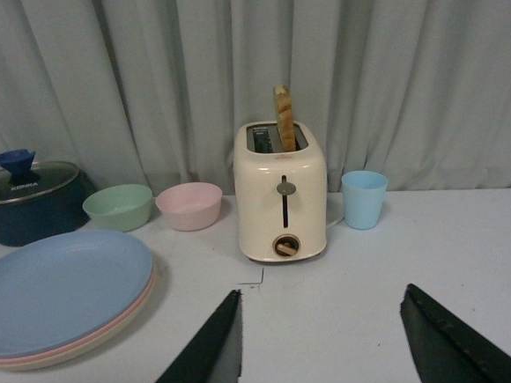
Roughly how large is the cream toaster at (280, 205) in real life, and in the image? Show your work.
True size ≈ 19.2 cm
Edges: (280, 135), (280, 261)
Apparent size = 261 − 135 = 126 px
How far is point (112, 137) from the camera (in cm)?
64.1
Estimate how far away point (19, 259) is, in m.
0.505
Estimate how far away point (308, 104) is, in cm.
59.3
